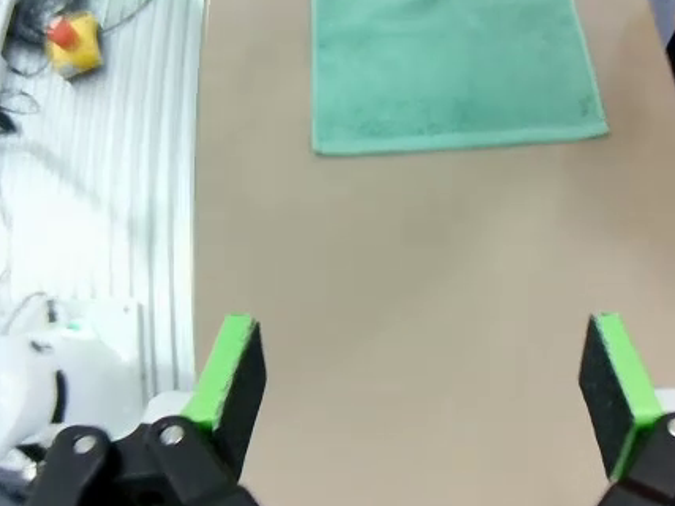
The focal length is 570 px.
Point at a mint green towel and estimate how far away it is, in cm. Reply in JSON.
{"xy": [449, 41], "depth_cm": 68.8}
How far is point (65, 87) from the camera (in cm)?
79.8
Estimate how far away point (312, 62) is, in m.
0.669
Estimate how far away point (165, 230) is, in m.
0.731
